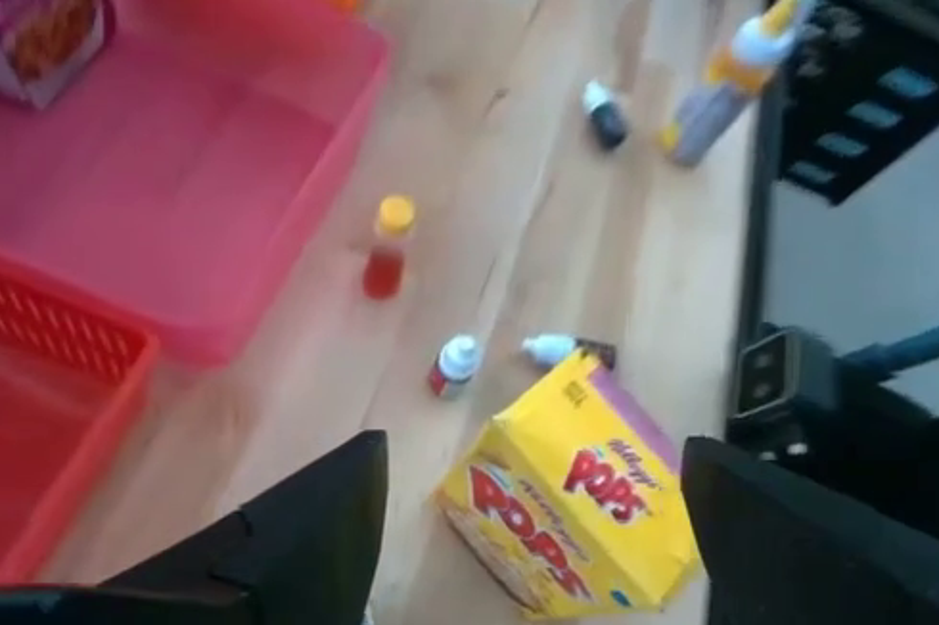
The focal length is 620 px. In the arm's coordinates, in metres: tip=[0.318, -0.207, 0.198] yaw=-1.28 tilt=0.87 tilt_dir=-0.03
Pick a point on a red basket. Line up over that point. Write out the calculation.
Red basket: pixel (4, 363)
Where the gripper would land: (356, 578)
Offset right in the picture ≈ -0.156 m
Offset up in the picture ≈ 0.081 m
Picture right, in the arm's axes = (cos(yaw), sin(yaw)) = (cos(-1.28), sin(-1.28)) = (0.287, -0.958)
Picture up, in the arm's axes = (-sin(yaw), cos(yaw)) = (0.958, 0.287)
Move = offset right × picture right + offset up × picture up = -0.156 × (0.287, -0.958) + 0.081 × (0.958, 0.287) = (0.033, 0.173) m
Goal = tip + move = (0.318, -0.207) + (0.033, 0.173) = (0.351, -0.034) m
Distance to move = √(0.033² + 0.173²) = 0.176 m
Lined up before the move (within 0.02 m)? 0.176 ≥ 0.02, so no
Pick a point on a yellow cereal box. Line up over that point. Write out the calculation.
Yellow cereal box: pixel (558, 497)
Where the gripper would land: (356, 578)
Offset right in the picture ≈ 0.035 m
Offset up in the picture ≈ 0.010 m
Picture right, in the arm's axes = (cos(yaw), sin(yaw)) = (cos(-1.28), sin(-1.28)) = (0.287, -0.958)
Picture up, in the arm's axes = (-sin(yaw), cos(yaw)) = (0.958, 0.287)
Move = offset right × picture right + offset up × picture up = 0.035 × (0.287, -0.958) + 0.010 × (0.958, 0.287) = (0.020, -0.031) m
Goal = tip + move = (0.318, -0.207) + (0.020, -0.031) = (0.338, -0.238) m
Distance to move = √(0.020² + (-0.031)²) = 0.037 m
Lined up before the move (within 0.02 m)? 0.037 ≥ 0.02, so no
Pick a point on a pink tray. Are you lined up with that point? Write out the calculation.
Pink tray: pixel (154, 190)
Where the gripper would land: (356, 578)
Offset right in the picture ≈ -0.119 m
Offset up in the picture ≈ 0.183 m
Picture right, in the arm's axes = (cos(yaw), sin(yaw)) = (cos(-1.28), sin(-1.28)) = (0.287, -0.958)
Picture up, in the arm's axes = (-sin(yaw), cos(yaw)) = (0.958, 0.287)
Move = offset right × picture right + offset up × picture up = -0.119 × (0.287, -0.958) + 0.183 × (0.958, 0.287) = (0.141, 0.167) m
Goal = tip + move = (0.318, -0.207) + (0.141, 0.167) = (0.459, -0.040) m
Distance to move = √(0.141² + 0.167²) = 0.219 m
Lined up (within 0.02 m)? 0.219 ≥ 0.02, so no
